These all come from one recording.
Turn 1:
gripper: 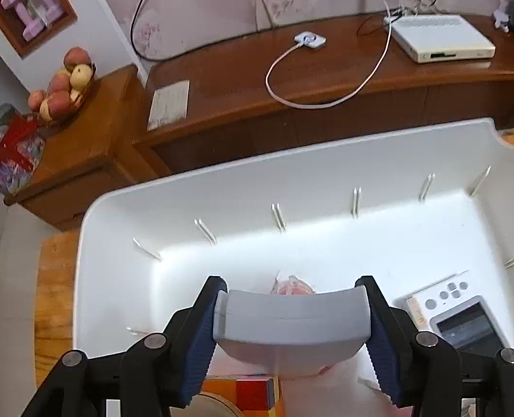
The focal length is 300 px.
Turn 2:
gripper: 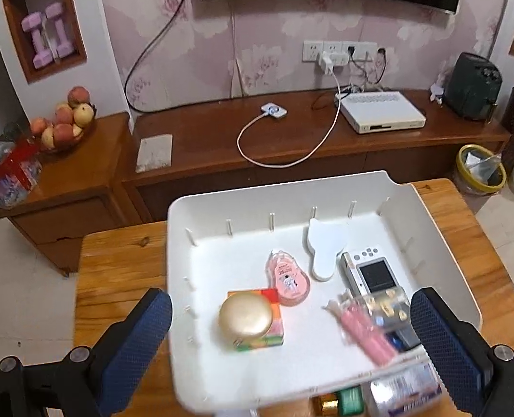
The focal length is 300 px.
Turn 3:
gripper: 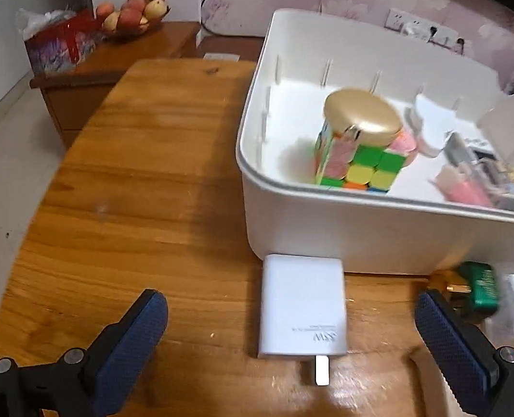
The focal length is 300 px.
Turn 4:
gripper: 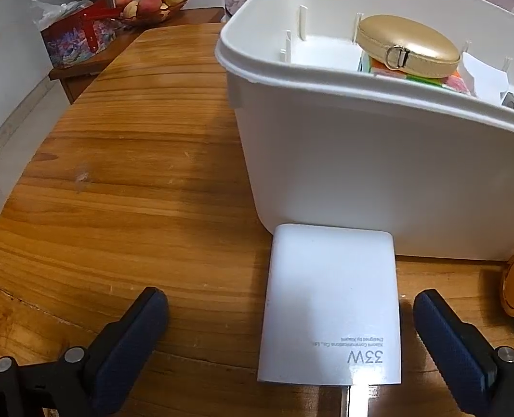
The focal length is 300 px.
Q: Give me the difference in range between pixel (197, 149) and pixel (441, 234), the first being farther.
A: 0.069 meters
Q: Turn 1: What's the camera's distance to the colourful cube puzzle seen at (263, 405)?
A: 0.131 meters
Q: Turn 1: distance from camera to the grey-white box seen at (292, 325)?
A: 0.090 meters
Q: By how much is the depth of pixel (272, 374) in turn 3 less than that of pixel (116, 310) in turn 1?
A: 0.038 meters
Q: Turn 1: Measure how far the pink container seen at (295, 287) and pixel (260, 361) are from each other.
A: 0.092 meters
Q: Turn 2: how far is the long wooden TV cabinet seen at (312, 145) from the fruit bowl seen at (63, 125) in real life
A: 0.834 meters
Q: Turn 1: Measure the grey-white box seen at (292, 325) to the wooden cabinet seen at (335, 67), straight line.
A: 0.785 meters
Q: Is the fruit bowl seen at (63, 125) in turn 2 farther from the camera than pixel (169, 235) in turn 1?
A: Yes
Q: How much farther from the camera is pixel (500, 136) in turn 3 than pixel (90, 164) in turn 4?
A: 0.104 meters
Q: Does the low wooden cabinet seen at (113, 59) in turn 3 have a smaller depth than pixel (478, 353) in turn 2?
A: No
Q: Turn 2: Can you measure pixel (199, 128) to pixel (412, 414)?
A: 1.049 meters
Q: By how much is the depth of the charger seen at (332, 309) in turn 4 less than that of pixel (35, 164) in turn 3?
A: 1.004 meters
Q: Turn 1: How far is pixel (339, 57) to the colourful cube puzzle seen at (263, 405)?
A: 0.840 meters
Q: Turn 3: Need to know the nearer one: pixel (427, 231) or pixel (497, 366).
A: Pixel (497, 366)
